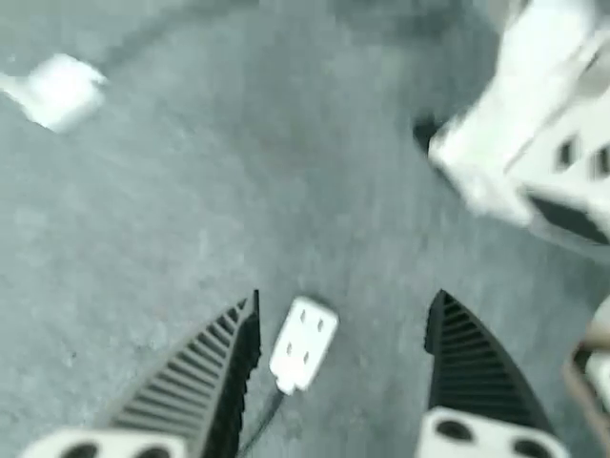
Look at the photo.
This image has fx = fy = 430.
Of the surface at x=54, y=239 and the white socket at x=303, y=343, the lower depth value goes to the white socket at x=303, y=343.
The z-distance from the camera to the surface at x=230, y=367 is 0.094 m.
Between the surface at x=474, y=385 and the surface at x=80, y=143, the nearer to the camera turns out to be the surface at x=474, y=385.
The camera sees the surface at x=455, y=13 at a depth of 0.300 m.
